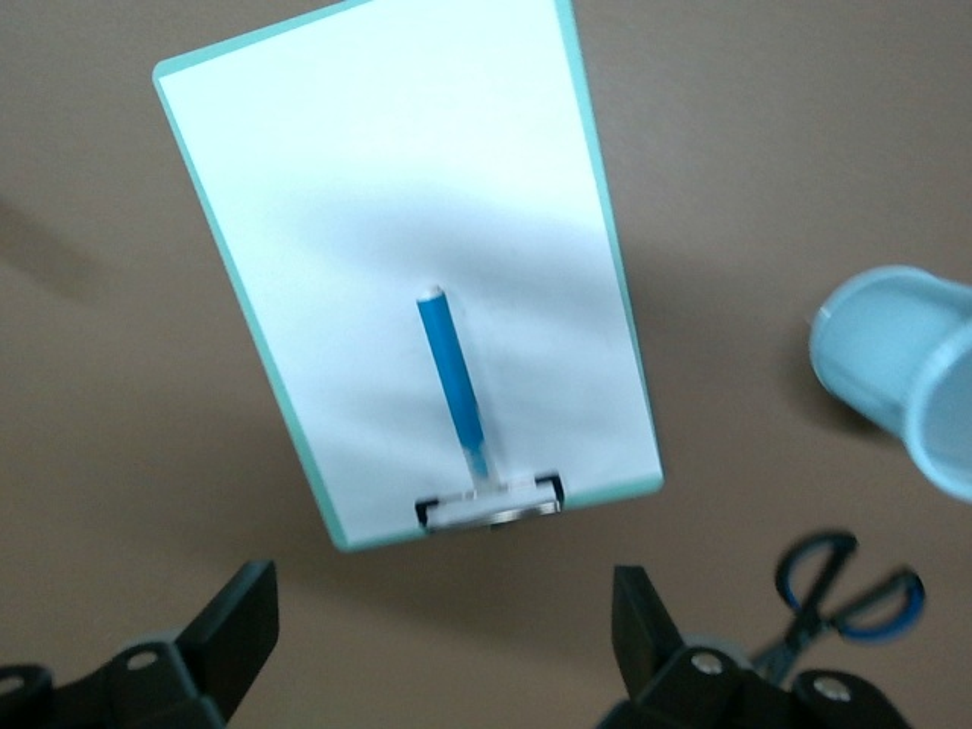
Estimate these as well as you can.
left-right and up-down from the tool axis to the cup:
19.9cm right, then 6.3cm up
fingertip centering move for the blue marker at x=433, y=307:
1.9cm left, then 7.3cm up
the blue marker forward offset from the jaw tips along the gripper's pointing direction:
17.7cm
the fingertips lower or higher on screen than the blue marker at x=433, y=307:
lower
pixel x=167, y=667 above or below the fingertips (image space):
below
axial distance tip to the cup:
11.4cm
